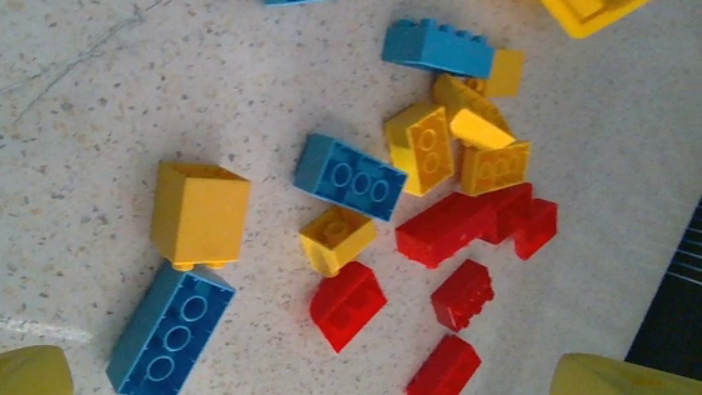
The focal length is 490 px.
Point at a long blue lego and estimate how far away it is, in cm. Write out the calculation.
Location: (429, 46)
Opposite edges: (434, 70), (444, 25)
Apparent span = sqrt((444 - 434)^2 + (70 - 25)^2) = 46 px
True span: about 2.6 cm
Depth = focal length * true span / apparent span = 490 * 2.6 / 46 = 27.7 cm
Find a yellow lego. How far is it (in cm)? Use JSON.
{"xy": [200, 198], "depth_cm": 20.5}
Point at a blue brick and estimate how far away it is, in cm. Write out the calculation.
Location: (165, 338)
Opposite edges: (133, 315), (200, 352)
Apparent span = sqrt((200 - 133)^2 + (352 - 315)^2) = 77 px
True span: about 3.7 cm
Depth = focal length * true span / apparent span = 490 * 3.7 / 77 = 23.5 cm
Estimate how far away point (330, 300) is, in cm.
28.5
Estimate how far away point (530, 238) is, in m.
0.394
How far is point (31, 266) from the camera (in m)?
0.204
